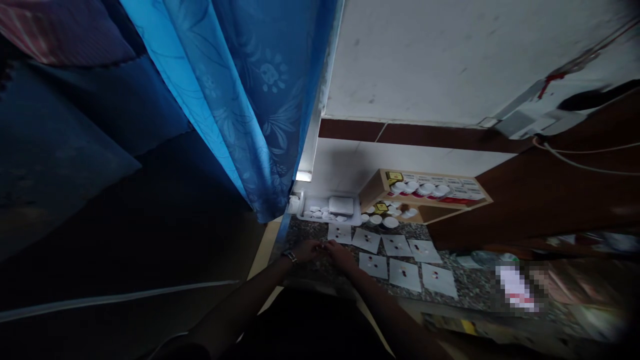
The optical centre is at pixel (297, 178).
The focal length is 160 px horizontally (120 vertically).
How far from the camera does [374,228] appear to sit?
0.680 metres

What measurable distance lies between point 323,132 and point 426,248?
0.725m

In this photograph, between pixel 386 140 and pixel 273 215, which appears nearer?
pixel 386 140

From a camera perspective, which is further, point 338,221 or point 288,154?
point 338,221

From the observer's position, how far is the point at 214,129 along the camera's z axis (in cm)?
41.3

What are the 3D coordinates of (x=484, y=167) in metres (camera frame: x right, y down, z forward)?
(0.562, -0.045, 0.477)

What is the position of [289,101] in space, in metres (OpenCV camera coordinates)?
(-0.013, -0.169, 0.261)

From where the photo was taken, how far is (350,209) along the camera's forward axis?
2.315 feet

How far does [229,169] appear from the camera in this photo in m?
0.583

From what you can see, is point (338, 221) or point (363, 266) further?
point (338, 221)

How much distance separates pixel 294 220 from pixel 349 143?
0.482m

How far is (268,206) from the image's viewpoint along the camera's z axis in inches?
31.71

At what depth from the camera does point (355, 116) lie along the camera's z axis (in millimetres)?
395

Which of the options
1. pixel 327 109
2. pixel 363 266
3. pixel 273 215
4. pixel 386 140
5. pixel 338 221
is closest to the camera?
pixel 327 109

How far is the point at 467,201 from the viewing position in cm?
50.2

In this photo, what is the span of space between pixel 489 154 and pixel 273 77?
0.603 metres

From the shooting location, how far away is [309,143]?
59.2cm

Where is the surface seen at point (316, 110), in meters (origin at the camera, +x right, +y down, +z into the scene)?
(0.054, -0.264, 0.460)

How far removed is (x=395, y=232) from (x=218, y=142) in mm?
819

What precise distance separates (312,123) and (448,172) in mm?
494

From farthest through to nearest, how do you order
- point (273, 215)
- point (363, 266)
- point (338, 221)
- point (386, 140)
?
point (273, 215) → point (338, 221) → point (363, 266) → point (386, 140)

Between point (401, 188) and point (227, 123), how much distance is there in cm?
54.7

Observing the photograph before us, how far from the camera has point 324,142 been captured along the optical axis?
1.576 feet
